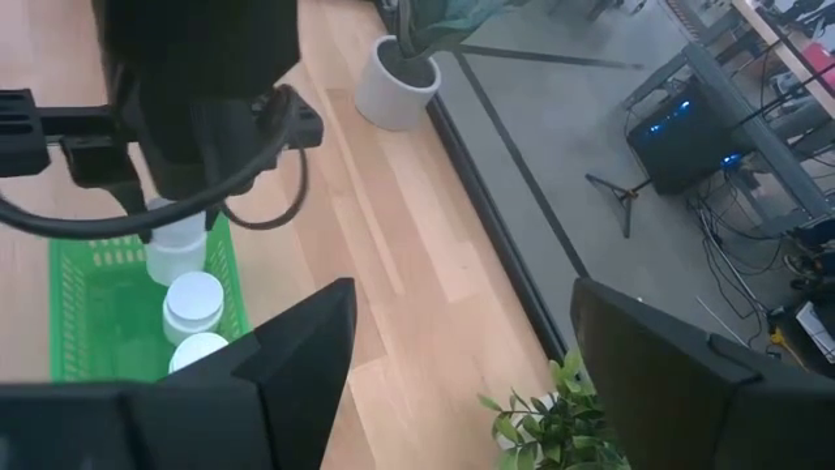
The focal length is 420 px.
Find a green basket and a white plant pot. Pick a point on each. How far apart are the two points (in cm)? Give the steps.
Green basket: at (108, 344), depth ≈ 31.8 cm
White plant pot: at (393, 102), depth ≈ 52.7 cm
Offset in the image plane ≈ 32.1 cm
Depth offset = 52.7 - 31.8 = 20.9 cm
Straight-line distance = √(offset in the image plane² + depth offset²) = √(32.1² + 20.9²) = 38.3 cm
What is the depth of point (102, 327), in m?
0.32
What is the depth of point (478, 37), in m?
2.62
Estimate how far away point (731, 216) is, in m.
3.14
